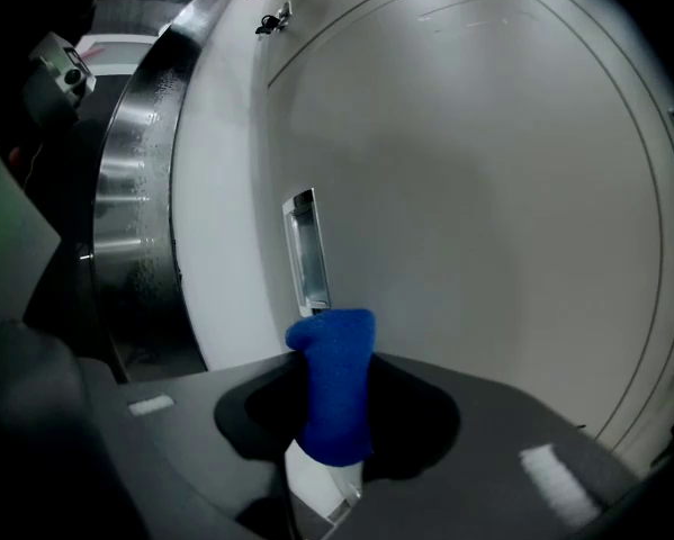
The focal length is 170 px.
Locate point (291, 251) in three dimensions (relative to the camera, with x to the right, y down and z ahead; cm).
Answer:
(-4.0, -1.7, 14.8)

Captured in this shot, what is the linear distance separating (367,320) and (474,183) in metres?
0.083

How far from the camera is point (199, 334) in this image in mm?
151

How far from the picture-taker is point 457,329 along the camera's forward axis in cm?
7.2

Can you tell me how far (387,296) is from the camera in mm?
96

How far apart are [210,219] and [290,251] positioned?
0.362 feet

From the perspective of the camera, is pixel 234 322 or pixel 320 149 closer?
pixel 320 149

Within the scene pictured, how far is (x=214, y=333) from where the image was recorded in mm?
162

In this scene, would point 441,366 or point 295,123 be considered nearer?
point 441,366

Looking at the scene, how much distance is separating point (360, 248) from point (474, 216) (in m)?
0.062

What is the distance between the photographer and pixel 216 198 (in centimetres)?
16.7

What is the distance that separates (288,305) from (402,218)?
135 mm

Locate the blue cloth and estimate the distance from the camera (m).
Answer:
(334, 379), 0.074 m

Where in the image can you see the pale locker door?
(481, 210)

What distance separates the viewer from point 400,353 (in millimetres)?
95

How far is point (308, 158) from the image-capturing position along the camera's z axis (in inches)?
4.66

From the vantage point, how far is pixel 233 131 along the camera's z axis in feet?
0.574

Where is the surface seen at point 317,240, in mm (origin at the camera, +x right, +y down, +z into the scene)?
(-14, -22, 126)

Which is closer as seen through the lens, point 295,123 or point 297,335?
point 297,335
